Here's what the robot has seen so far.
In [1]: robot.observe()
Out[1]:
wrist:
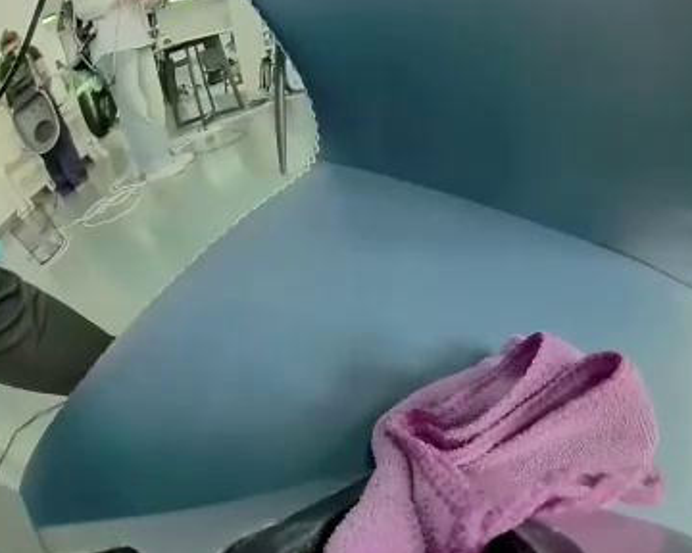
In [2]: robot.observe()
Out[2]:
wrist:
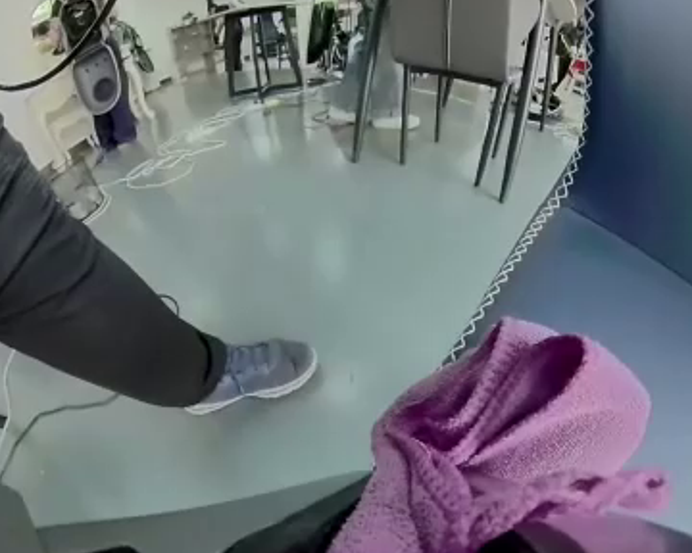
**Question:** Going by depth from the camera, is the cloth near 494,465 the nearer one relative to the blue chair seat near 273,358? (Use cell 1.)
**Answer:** Yes.

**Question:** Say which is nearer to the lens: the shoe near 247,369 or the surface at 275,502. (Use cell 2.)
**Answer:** The surface at 275,502.

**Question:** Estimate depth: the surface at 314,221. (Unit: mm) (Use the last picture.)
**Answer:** 970 mm.

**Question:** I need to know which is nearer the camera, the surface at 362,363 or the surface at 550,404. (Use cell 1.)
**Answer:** The surface at 550,404.

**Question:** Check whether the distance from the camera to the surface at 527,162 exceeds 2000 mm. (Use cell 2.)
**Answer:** No.

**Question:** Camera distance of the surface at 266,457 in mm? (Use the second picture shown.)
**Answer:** 474 mm.

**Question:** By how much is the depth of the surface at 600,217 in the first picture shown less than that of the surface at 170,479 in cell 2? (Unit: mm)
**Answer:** 295 mm.

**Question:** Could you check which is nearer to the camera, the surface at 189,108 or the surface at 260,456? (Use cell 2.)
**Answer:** The surface at 260,456.

